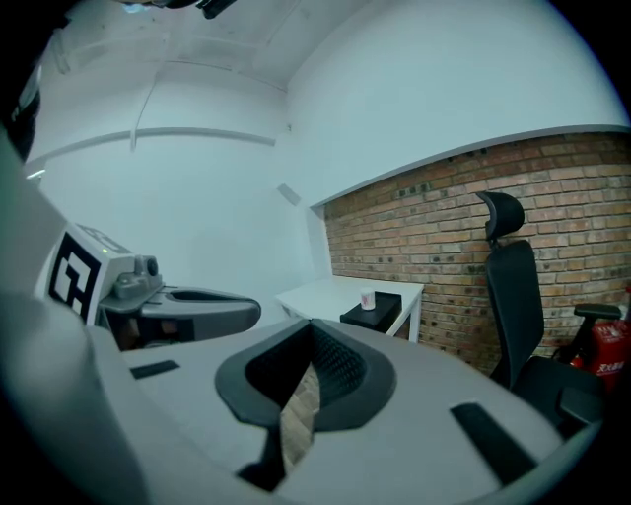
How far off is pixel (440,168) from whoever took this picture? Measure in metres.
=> 0.60 metres.
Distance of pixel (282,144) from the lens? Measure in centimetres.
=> 128 centimetres.
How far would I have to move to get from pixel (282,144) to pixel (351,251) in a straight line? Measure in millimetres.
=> 1228 millimetres.
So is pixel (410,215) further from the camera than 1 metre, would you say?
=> No.
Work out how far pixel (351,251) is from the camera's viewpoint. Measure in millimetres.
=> 1183 millimetres.
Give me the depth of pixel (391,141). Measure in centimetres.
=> 65 centimetres.
